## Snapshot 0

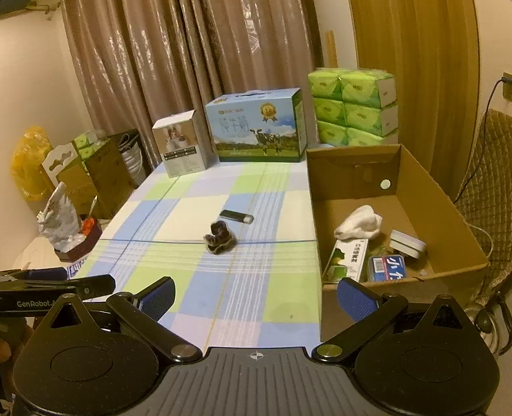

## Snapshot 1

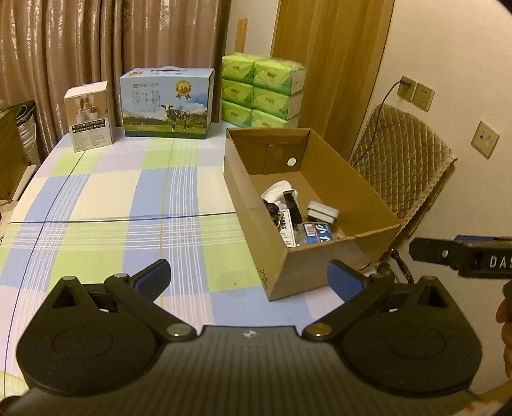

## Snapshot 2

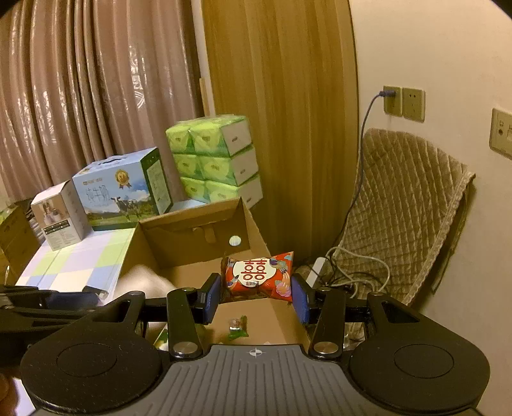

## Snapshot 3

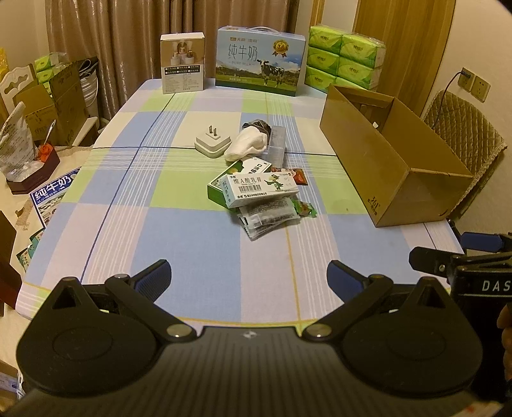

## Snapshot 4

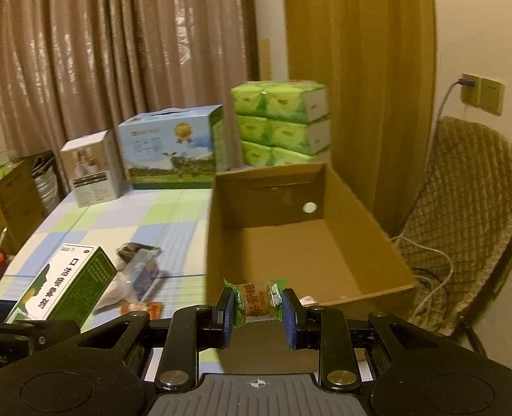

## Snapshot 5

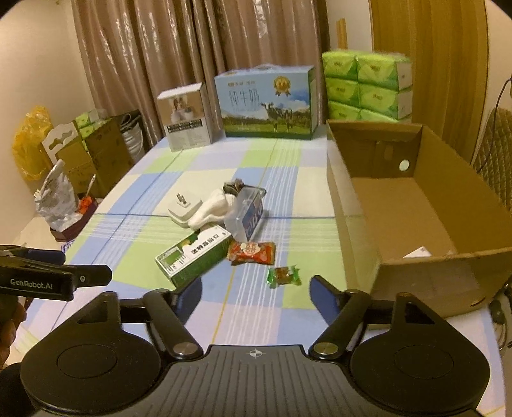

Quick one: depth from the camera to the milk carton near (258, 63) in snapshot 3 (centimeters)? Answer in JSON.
{"answer_cm": 65.4}
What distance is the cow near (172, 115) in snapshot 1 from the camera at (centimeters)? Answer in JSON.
{"answer_cm": 64.8}
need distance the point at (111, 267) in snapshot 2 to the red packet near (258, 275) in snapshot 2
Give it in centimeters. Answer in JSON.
{"answer_cm": 52.8}
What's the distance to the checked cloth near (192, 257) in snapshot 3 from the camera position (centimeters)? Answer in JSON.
{"answer_cm": 31.0}
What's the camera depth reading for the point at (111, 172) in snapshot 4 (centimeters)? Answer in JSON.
{"answer_cm": 72.6}
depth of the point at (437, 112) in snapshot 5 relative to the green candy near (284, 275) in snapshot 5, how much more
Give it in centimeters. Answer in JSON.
{"answer_cm": 27.2}
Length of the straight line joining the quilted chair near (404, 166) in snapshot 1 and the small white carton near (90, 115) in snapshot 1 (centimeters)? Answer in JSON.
{"answer_cm": 103.3}
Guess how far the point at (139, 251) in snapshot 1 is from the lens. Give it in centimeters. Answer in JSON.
{"answer_cm": 38.6}
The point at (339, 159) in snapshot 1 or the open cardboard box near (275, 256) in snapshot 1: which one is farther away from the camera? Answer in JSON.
{"answer": "point at (339, 159) in snapshot 1"}
